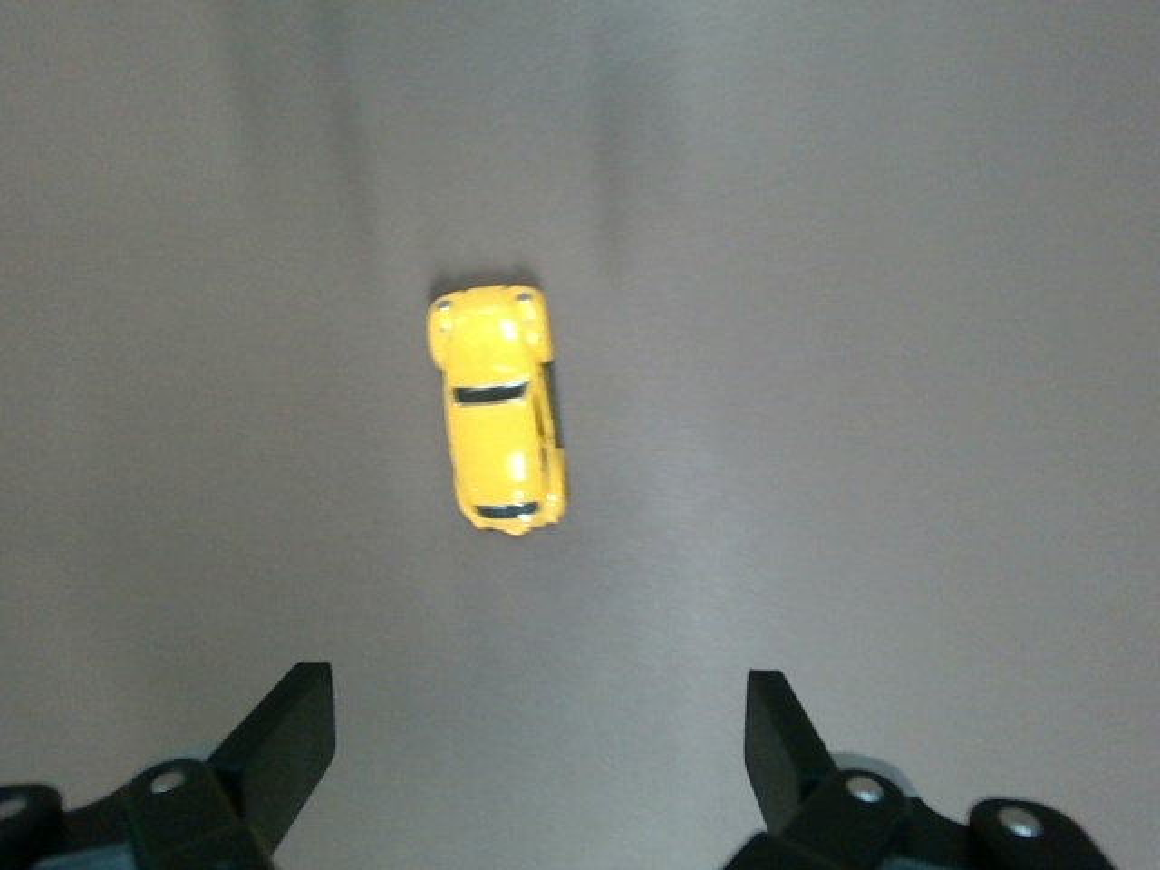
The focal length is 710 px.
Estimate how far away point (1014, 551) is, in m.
0.33
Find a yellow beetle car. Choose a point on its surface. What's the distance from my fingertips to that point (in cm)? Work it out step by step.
Where the fingertips would meet: pixel (541, 708), depth ≈ 16.4 cm
Yellow beetle car: pixel (490, 334), depth ≈ 27.3 cm
Forward = object depth - fingertip depth = 27.3 - 16.4 = 10.9 cm
Right of the fingertips ≈ -2.7 cm
Down from the fingertips ≈ -10.4 cm
Straight-line distance = sqrt(forward^2 + right^2 + down^2) = sqrt(10.9^2 + (-2.7)^2 + (-10.4)^2) = 15.3 cm
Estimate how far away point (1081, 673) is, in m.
0.35
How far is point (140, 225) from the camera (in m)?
0.28
